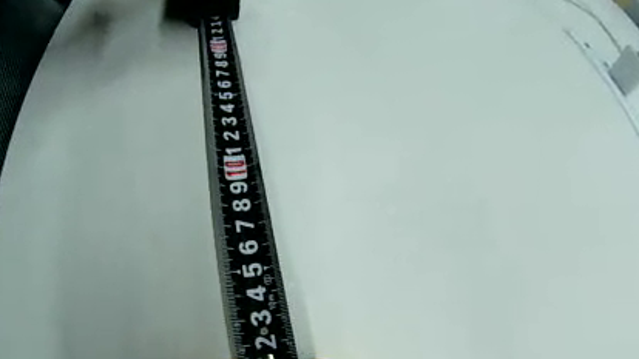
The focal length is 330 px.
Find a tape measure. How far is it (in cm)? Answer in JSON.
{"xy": [256, 308], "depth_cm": 11.5}
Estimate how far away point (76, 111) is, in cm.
18.9
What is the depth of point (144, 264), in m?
0.145
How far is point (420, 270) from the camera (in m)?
0.134
